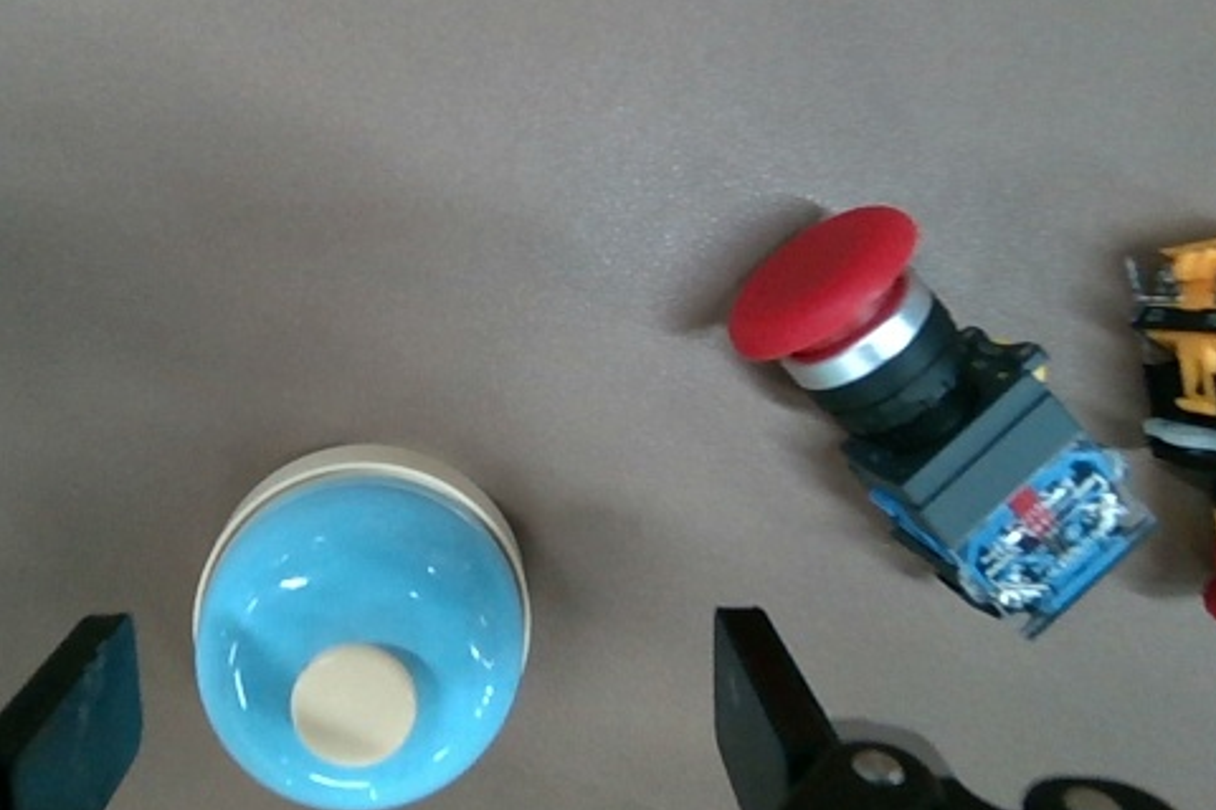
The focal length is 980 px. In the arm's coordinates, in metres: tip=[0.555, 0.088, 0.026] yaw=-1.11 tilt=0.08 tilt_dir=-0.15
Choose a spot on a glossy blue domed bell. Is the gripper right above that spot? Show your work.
Glossy blue domed bell: at (363, 661)
Spot straight below the gripper: (424, 628)
Error right in the image ≈ -0.010 m
Error up in the image ≈ -0.002 m
Image right, in the arm's axes = (cos(yaw), sin(yaw)) = (cos(-1.11), sin(-1.11)) = (0.445, -0.896)
Image up, in the arm's axes = (-sin(yaw), cos(yaw)) = (0.896, 0.445)
Move = error right · image right + error up · image up = -0.010 · (0.445, -0.896) + (-0.002) · (0.896, 0.445) = (-0.006, 0.008) m
New position = tip + move = (0.555, 0.088) + (-0.006, 0.008) = (0.549, 0.096) m
Length of the move = √((-0.006)² + 0.008²) = 0.010 m
Lined up (within 0.02 m)? 0.010 < 0.02, so yes
